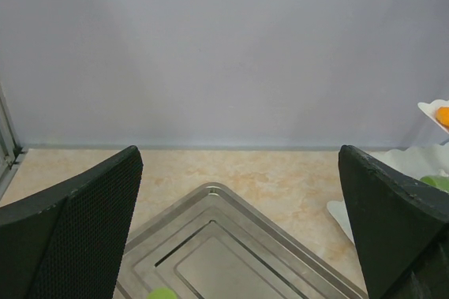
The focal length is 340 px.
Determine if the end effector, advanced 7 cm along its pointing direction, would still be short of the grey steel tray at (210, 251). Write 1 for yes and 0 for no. 1
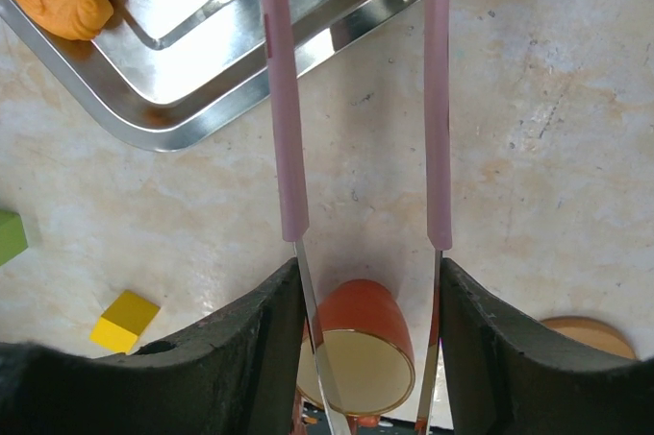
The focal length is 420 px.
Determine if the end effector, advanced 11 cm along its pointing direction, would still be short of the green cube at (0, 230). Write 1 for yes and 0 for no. 0
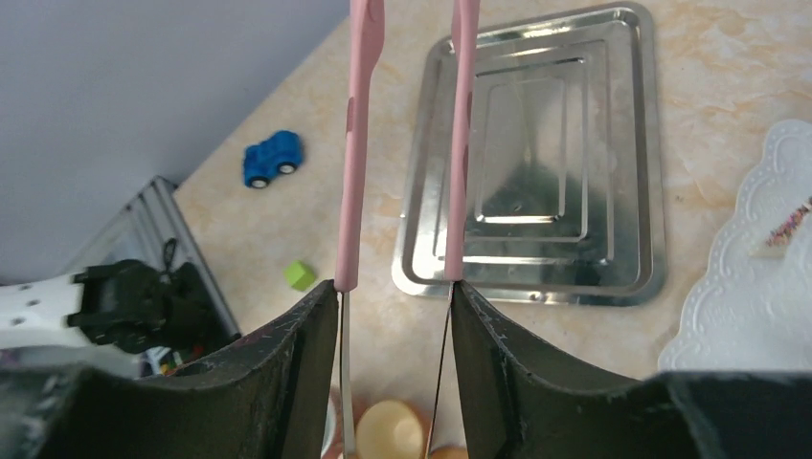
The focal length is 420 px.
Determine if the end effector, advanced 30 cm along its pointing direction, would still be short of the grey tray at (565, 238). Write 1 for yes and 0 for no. 0
